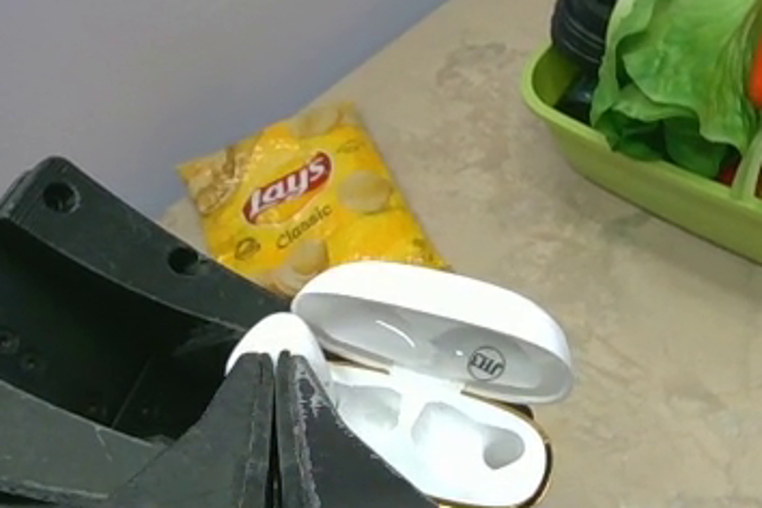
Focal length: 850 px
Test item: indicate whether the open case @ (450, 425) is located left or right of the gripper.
I'm going with right.
